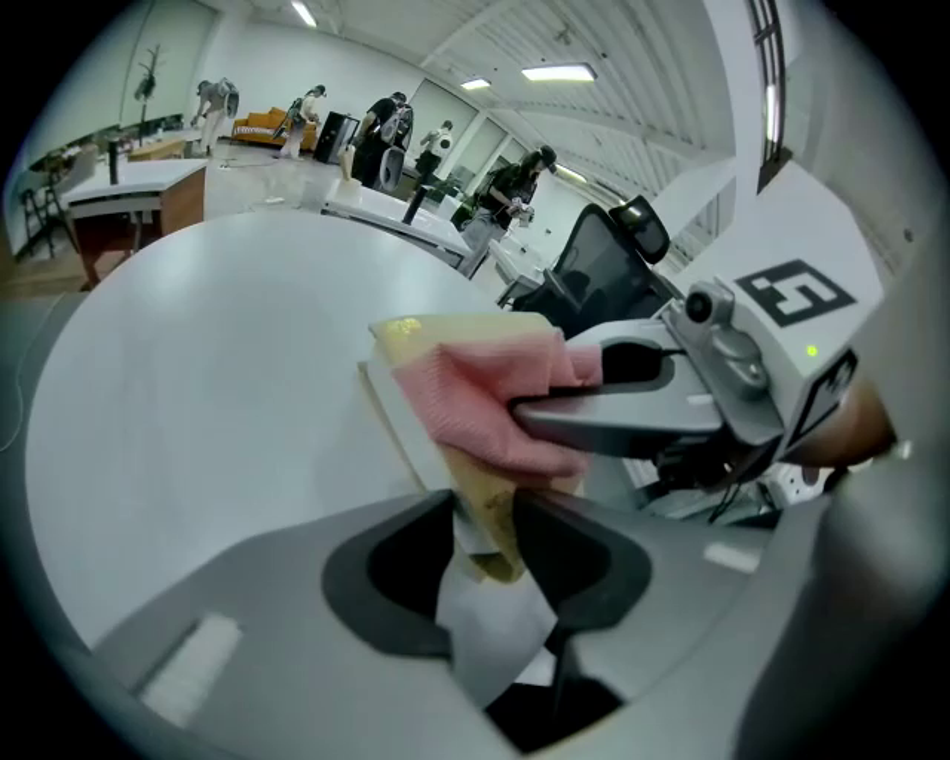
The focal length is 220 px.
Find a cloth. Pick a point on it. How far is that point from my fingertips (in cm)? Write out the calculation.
Where the fingertips would meet: pixel (497, 481), depth ≈ 11.0 cm
Cloth: pixel (450, 400), depth ≈ 10.5 cm
Ahead = object depth - fingertip depth = 10.5 - 11.0 = -0.5 cm
Right of the fingertips ≈ -2.3 cm
Down from the fingertips ≈ -4.3 cm
Total distance = sqrt(ahead^2 + right^2 + down^2) = sqrt((-0.5)^2 + (-2.3)^2 + (-4.3)^2) = 4.9 cm
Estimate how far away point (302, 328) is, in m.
0.14
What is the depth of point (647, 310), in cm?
96.0
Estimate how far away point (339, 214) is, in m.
0.67
